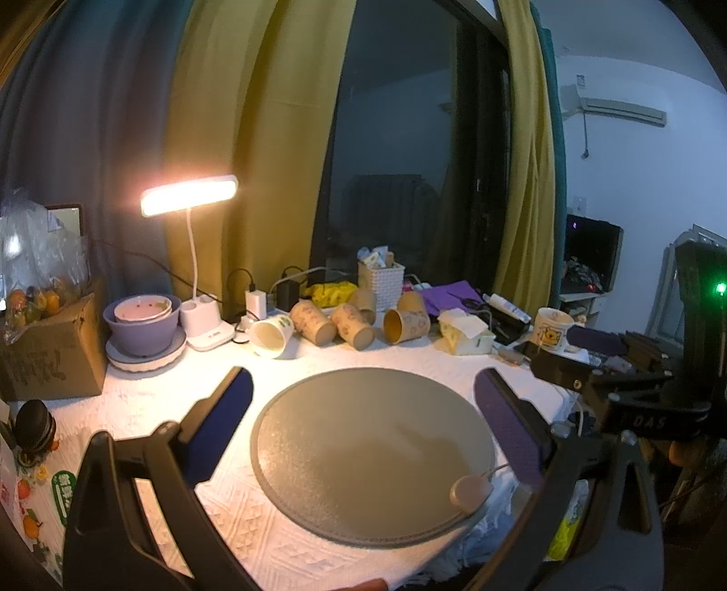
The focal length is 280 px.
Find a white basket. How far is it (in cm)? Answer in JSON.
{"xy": [387, 282], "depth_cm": 70.8}
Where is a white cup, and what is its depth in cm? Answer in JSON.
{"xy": [268, 335], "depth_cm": 47.5}
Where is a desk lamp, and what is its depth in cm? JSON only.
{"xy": [205, 329], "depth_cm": 49.9}
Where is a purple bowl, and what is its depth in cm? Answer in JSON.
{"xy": [140, 339], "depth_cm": 35.0}
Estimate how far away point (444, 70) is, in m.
0.97
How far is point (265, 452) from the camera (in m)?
0.27
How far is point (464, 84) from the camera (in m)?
1.04
